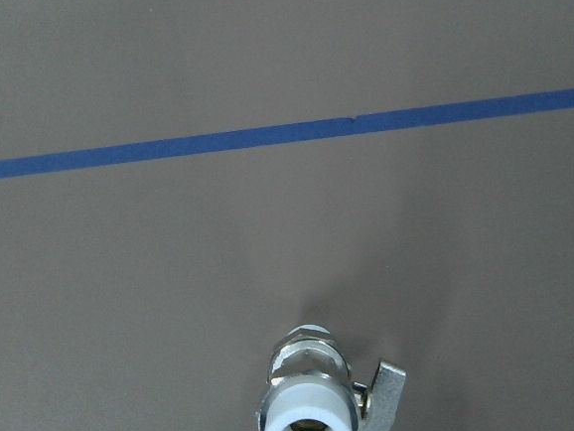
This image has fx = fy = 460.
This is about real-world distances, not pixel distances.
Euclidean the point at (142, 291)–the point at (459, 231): 18.3 cm
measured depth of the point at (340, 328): 26.3 cm
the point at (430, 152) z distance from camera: 25.2 cm
